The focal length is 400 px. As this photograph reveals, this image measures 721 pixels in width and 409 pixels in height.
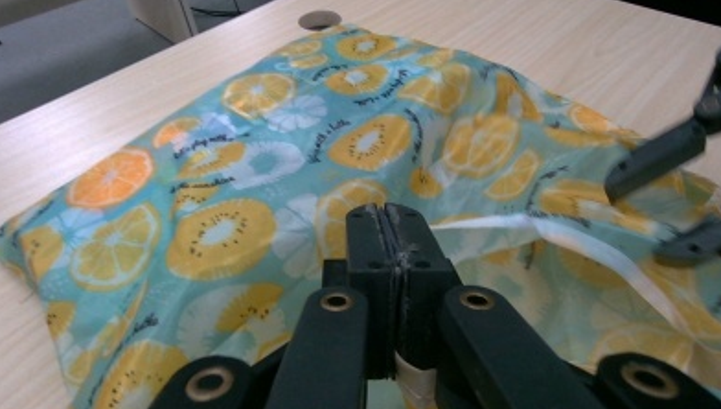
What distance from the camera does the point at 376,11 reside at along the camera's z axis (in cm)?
47.3

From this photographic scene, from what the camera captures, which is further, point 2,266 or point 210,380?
point 2,266

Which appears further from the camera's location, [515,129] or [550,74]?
[550,74]

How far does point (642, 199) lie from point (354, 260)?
0.570 feet

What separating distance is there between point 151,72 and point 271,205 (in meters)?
0.30

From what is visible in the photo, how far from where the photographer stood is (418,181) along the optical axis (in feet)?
0.73

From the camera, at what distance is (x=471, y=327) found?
66 mm

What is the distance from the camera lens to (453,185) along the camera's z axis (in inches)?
9.14

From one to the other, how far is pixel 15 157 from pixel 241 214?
259 mm

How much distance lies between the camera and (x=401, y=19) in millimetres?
459

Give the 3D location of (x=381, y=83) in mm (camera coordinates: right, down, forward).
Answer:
(14, -79, 262)

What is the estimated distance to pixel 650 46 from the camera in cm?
40.6

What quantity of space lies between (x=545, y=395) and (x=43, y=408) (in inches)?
9.74

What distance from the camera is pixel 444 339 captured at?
0.08 metres

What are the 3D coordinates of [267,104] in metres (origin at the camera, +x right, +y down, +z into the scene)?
(-0.062, -0.067, 0.265)

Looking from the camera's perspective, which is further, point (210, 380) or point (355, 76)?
point (355, 76)

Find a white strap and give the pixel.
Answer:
(547, 236)

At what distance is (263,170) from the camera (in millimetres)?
220
